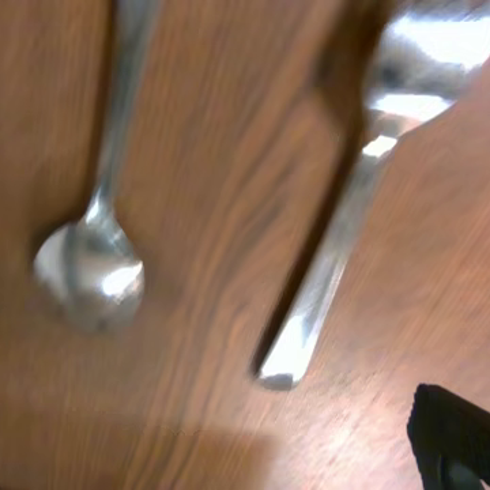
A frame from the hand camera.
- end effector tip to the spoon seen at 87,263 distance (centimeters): 9.5
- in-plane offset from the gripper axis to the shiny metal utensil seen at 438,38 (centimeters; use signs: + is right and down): [7.2, -7.2]
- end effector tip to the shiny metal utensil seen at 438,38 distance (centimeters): 12.5
